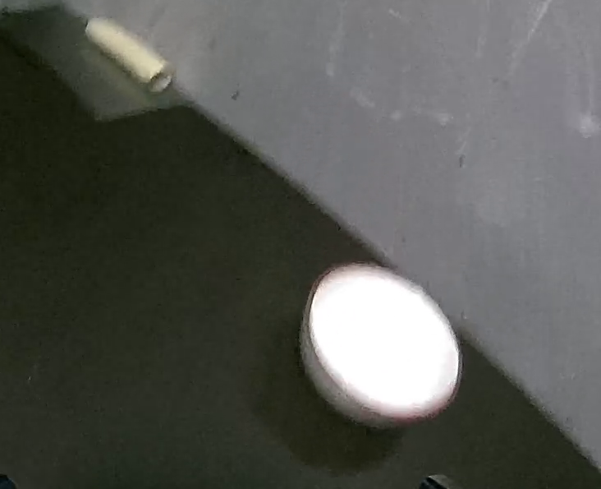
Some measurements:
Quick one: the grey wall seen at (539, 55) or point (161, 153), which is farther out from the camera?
Point (161, 153)
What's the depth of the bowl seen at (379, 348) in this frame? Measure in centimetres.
About 30.7 centimetres
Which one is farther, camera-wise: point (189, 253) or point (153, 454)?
Point (189, 253)
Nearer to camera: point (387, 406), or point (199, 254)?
Point (387, 406)
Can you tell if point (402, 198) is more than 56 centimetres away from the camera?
No
